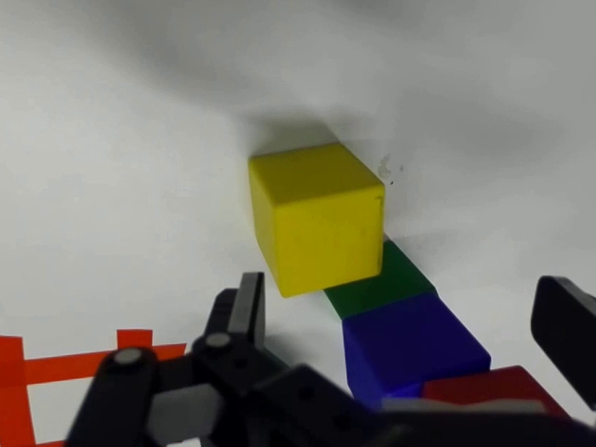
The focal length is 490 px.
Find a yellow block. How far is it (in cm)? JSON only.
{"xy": [327, 237], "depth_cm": 21.4}
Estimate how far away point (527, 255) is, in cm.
33.6
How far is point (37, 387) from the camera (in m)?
0.267
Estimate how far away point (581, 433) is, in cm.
7.9
